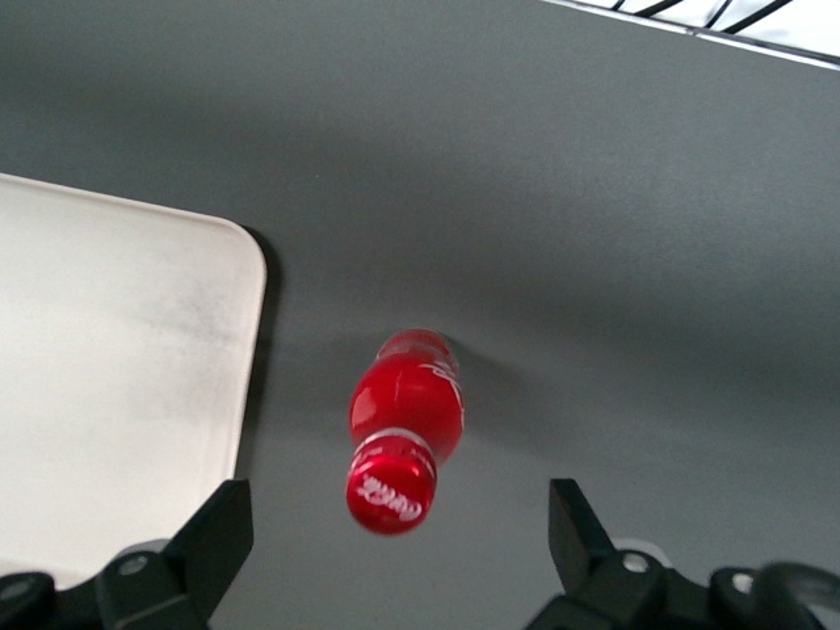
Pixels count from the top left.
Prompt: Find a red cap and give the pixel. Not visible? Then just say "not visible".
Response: (391, 490)

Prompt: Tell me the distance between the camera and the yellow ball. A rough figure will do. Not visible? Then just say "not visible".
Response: not visible

